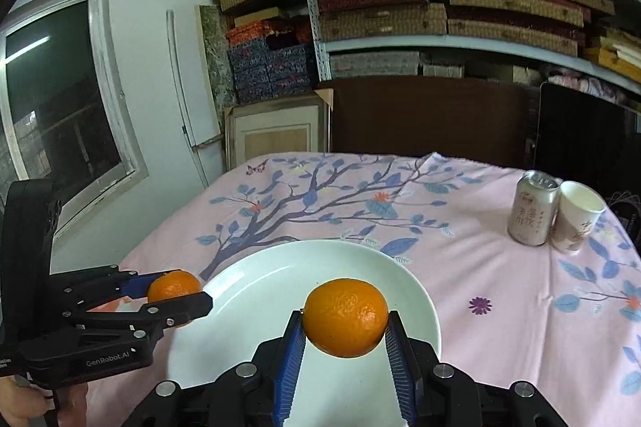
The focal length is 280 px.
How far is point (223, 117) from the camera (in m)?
1.338
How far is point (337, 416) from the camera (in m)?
0.194
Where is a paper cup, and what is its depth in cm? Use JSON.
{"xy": [582, 205], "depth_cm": 24.7}
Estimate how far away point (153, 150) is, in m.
1.045
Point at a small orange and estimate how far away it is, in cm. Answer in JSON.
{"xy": [345, 314], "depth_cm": 10.5}
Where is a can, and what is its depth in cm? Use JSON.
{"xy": [537, 189], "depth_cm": 28.1}
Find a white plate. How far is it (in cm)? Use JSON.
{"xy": [345, 417], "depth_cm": 19.1}
